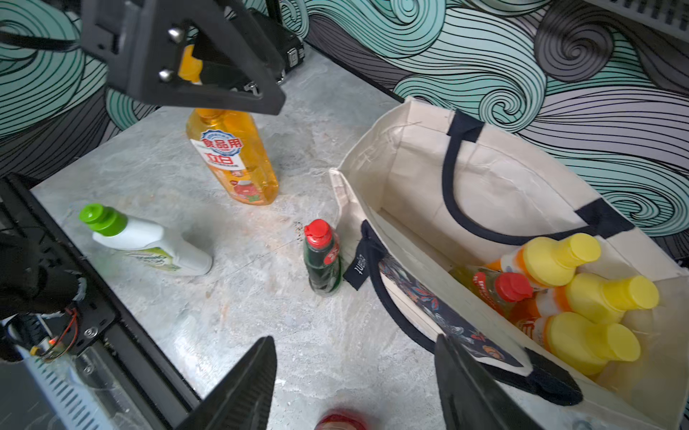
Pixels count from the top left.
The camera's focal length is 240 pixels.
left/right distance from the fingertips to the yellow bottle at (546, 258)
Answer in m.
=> right by 0.211
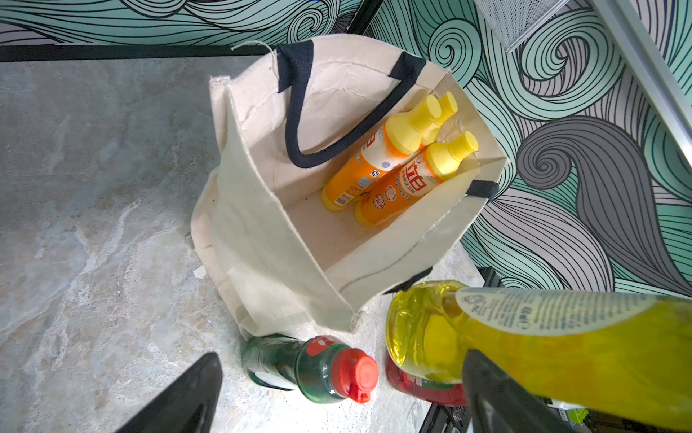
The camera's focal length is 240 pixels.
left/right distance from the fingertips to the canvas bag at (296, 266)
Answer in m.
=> left by 0.028
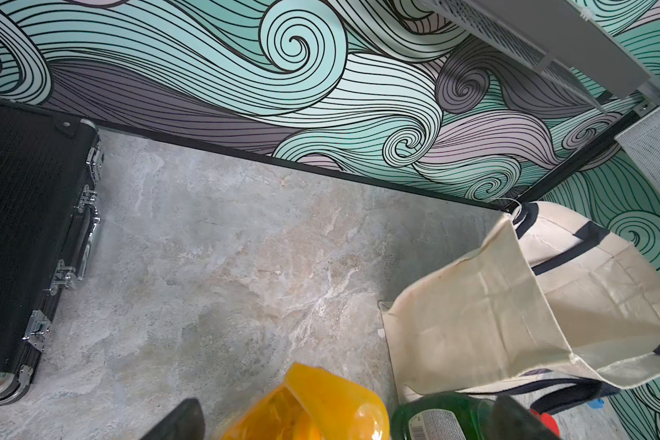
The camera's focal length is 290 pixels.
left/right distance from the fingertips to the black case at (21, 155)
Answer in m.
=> left by 0.346
